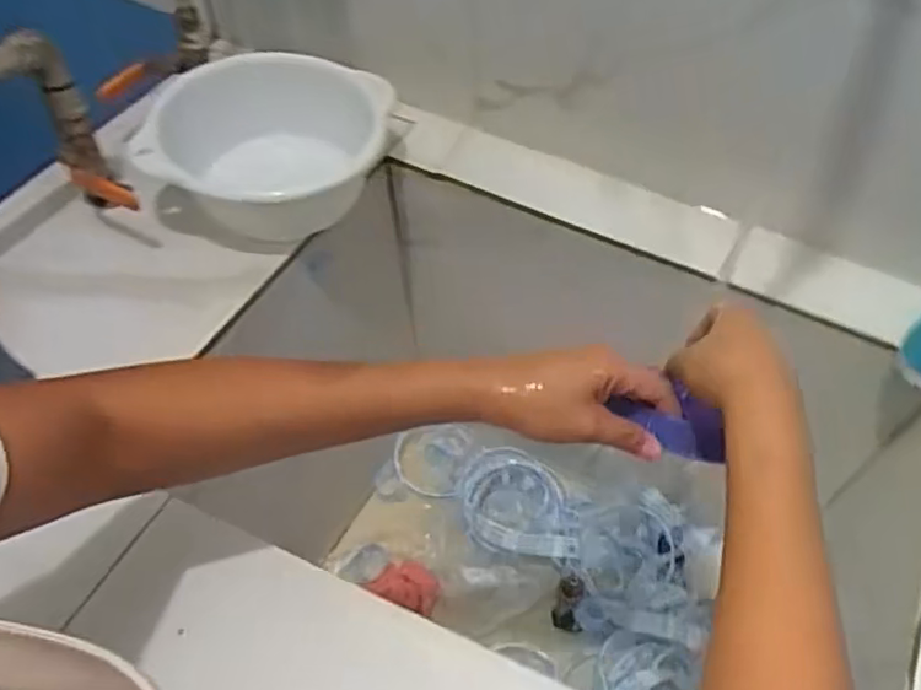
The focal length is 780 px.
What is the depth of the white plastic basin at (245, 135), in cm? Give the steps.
Opposite edges: (127, 147), (386, 147)
True size ≈ 24.1 cm
Apparent size = 386 − 127 = 259 px
Depth = focal length × true size / apparent size = 780 × 24.1 / 259 = 72.6 cm
